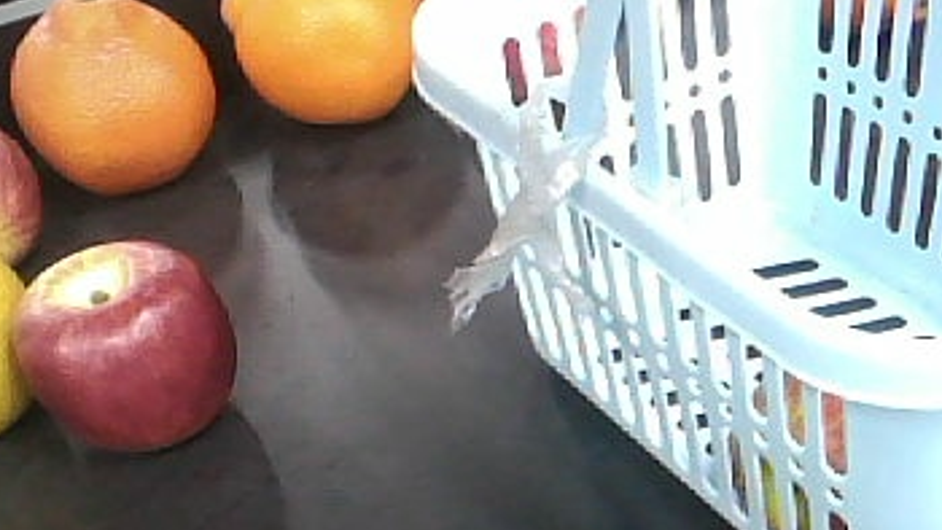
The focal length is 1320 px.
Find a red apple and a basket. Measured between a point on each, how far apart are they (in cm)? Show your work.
Red apple: pixel (125, 332), depth ≈ 50.0 cm
Basket: pixel (884, 197), depth ≈ 56.2 cm
Gap in the image plane ≈ 30.2 cm
Depth gap = 56.2 - 50.0 = 6.2 cm
Straight-line distance = sqrt(gap in the image plane^2 + depth gap^2) = sqrt(30.2^2 + 6.2^2) = 30.8 cm
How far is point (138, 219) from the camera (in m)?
0.663
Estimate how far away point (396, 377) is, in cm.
56.3
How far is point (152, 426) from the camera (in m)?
0.516
